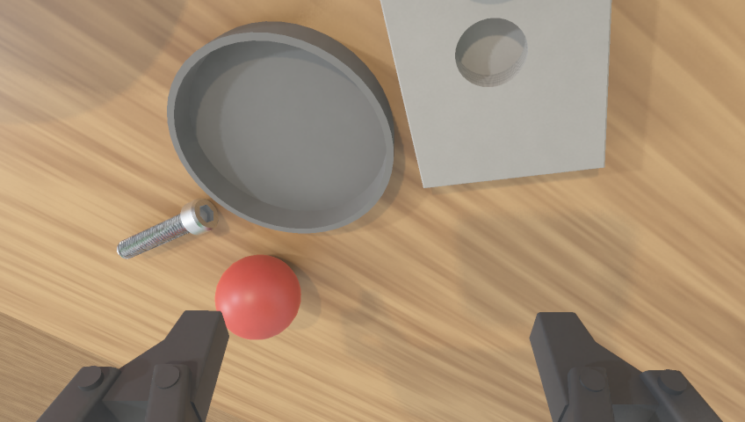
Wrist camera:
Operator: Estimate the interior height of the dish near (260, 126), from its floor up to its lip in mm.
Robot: 11
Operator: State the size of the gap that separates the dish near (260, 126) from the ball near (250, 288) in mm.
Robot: 21
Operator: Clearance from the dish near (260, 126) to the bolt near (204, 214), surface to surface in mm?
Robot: 15
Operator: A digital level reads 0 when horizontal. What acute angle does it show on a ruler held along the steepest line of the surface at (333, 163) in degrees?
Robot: 0
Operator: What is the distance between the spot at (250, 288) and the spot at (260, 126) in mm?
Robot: 72
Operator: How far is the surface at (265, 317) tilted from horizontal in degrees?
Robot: 36
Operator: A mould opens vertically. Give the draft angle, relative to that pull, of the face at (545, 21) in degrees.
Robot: 90
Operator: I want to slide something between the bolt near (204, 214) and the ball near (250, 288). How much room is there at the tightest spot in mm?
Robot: 19
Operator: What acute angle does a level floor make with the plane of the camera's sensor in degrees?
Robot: 40
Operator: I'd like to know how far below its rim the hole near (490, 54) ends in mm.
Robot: 9
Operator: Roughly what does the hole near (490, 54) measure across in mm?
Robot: 22
